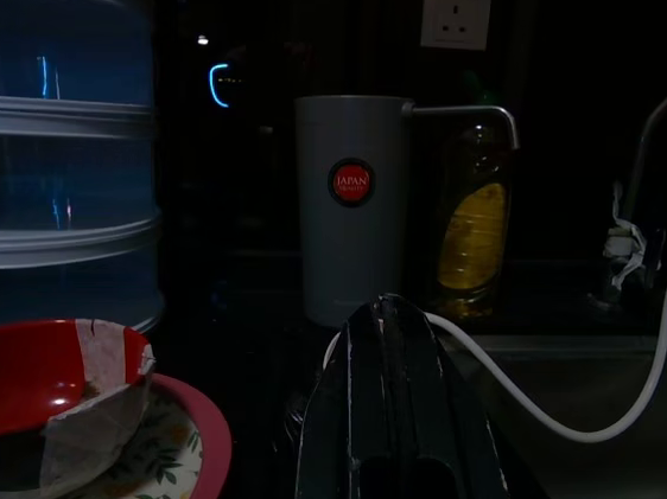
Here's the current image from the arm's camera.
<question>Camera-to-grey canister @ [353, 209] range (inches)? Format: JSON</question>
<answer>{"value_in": 18.4}</answer>
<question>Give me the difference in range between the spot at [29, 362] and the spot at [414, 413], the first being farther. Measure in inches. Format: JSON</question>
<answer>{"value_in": 9.2}</answer>
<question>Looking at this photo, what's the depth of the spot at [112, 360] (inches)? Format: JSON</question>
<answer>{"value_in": 12.2}</answer>
